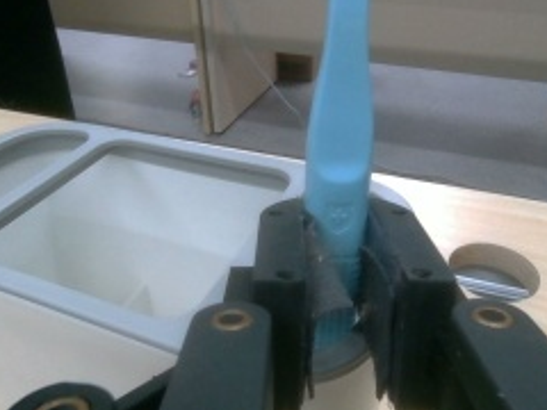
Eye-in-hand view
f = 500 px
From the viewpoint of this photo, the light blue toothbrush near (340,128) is 9 cm away.
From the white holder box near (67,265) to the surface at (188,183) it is 7 cm.
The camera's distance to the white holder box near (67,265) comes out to 20 cm.
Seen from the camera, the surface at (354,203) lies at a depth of 9 cm.
